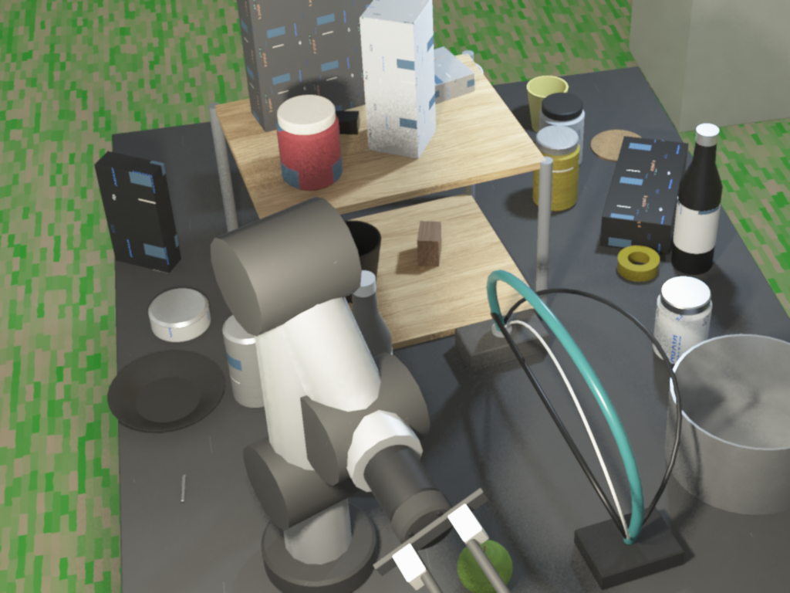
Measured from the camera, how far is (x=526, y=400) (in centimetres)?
181.6

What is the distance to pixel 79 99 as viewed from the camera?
13.599 ft

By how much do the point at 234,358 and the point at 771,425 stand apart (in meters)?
0.694

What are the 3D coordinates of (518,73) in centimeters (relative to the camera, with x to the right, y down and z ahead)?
(37.2, -67.2, 414.8)

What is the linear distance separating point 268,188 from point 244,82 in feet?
8.169

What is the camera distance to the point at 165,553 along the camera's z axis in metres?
1.644

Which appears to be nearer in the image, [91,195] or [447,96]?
[447,96]

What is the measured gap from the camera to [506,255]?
2033 mm

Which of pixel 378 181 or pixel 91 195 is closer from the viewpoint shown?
pixel 378 181

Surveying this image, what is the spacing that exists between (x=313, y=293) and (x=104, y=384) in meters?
1.972

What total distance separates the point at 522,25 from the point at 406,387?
10.273ft

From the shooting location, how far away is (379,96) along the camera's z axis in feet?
5.762

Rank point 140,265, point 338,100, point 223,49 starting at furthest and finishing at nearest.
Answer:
point 223,49, point 140,265, point 338,100

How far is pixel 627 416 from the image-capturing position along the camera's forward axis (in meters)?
1.784

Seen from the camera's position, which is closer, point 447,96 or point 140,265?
point 447,96

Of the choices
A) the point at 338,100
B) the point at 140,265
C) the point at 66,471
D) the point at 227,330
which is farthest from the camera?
the point at 66,471

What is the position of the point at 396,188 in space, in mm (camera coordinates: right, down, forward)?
(1, -137, 1749)

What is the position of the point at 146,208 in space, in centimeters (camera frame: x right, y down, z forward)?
(-35.8, -12.7, 198.4)

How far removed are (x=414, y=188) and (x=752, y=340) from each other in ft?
1.530

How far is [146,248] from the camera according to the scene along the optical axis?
203.8 cm

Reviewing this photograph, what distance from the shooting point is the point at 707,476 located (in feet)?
5.374

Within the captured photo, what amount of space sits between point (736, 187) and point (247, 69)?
2.122 m

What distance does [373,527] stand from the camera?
5.312 ft
